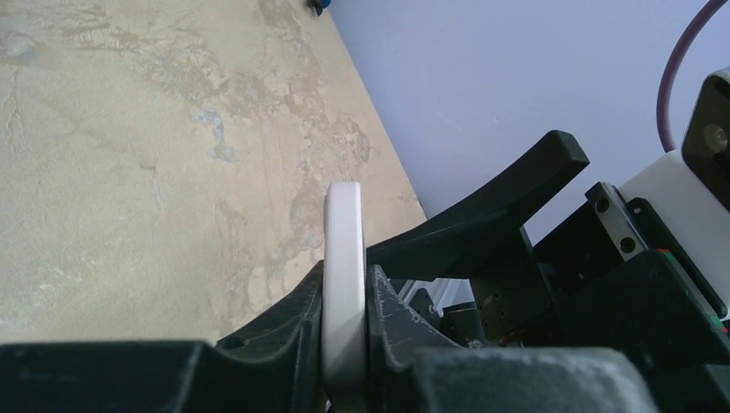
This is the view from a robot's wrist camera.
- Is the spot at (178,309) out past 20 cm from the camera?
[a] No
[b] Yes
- b
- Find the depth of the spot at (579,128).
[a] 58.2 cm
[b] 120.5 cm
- a
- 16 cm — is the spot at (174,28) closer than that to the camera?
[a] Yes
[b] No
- b
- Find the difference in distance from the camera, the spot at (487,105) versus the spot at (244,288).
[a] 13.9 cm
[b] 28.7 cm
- b
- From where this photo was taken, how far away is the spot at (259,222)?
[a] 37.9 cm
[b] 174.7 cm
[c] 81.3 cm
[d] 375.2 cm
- a
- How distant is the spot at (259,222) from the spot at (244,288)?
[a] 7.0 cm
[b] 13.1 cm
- a
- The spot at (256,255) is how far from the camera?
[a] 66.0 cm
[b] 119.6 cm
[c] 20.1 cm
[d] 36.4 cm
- d
